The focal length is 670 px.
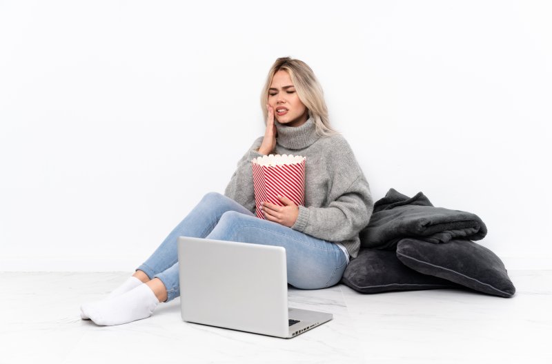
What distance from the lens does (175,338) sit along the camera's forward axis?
6.37 feet

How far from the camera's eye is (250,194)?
2658mm

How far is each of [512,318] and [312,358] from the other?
0.74 m

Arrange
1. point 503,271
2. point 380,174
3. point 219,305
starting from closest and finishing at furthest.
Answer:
point 219,305 < point 503,271 < point 380,174

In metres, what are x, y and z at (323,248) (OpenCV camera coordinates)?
(0.17, 0.24, 2.39)

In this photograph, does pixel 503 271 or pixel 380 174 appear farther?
pixel 380 174

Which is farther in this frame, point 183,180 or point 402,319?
point 183,180

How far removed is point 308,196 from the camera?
8.36ft

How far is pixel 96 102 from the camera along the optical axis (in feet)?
9.61

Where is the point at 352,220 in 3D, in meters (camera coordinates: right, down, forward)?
(0.28, 0.14, 2.42)

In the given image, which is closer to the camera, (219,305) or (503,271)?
(219,305)

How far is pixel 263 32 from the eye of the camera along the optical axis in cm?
282

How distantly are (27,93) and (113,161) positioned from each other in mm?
487

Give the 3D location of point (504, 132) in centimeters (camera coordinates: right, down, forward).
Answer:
(95, -21, 279)

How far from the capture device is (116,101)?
2.92 metres

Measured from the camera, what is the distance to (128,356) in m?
1.80

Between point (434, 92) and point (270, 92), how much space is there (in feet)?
2.26

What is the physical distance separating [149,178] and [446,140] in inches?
51.0

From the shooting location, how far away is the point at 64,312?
7.47ft

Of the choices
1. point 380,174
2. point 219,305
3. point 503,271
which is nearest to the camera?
point 219,305

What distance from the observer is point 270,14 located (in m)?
2.80

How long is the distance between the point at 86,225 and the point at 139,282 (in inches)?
35.3

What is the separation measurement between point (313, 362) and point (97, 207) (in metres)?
1.57
